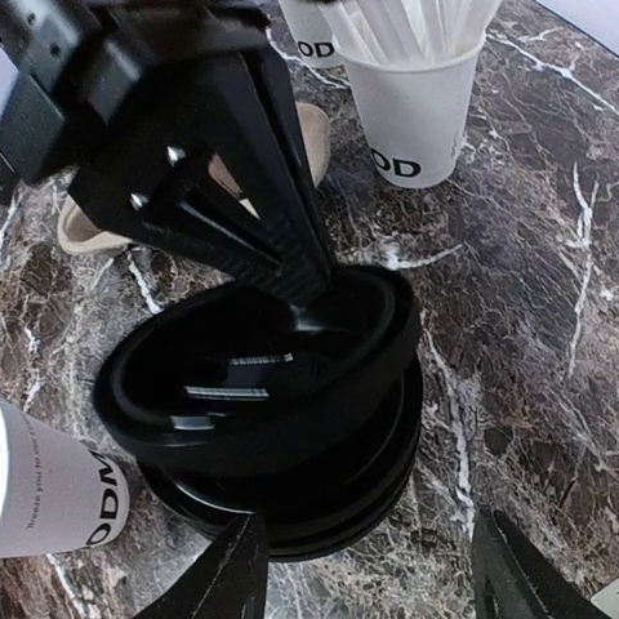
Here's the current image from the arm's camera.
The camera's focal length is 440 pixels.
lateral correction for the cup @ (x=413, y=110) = 2.4 centimetres to the right
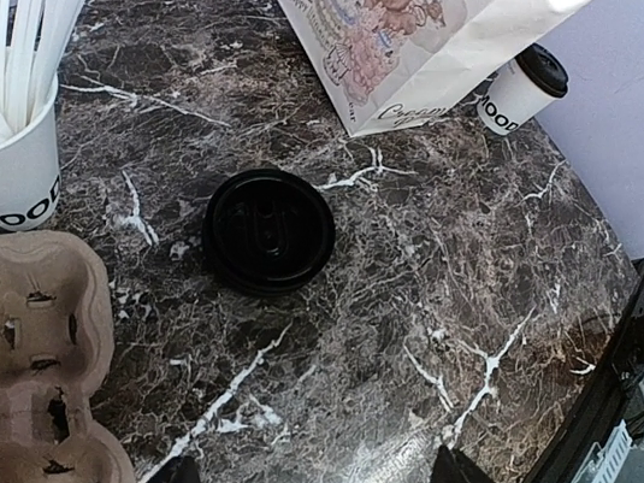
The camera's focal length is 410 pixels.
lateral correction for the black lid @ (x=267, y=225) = 3.2 centimetres to the left
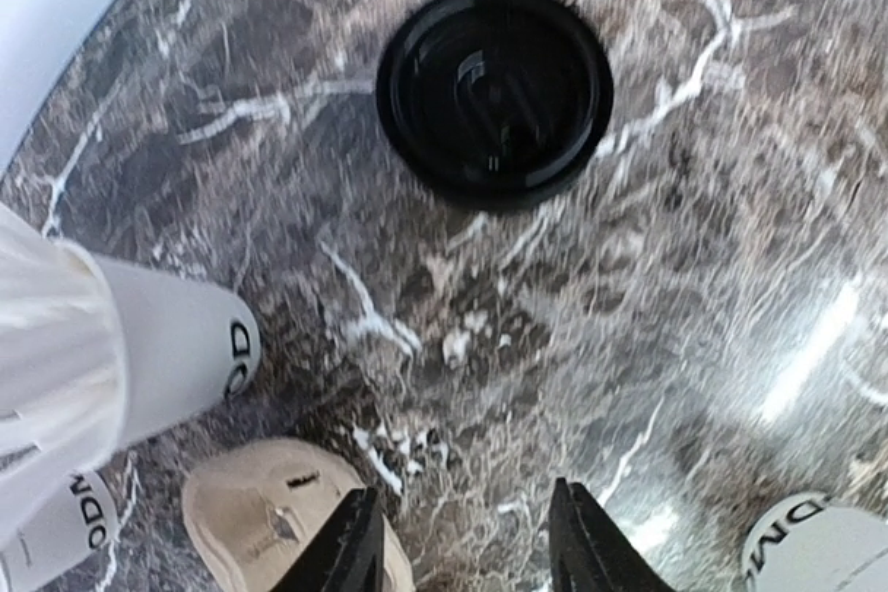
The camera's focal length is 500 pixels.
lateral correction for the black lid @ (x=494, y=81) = 1.2 centimetres to the right
